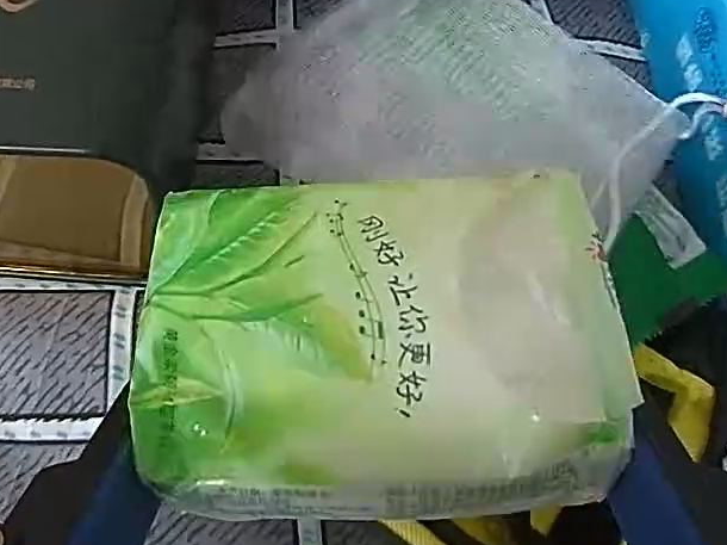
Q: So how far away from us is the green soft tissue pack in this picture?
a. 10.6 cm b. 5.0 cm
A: a
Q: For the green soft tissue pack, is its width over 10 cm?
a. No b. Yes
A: a
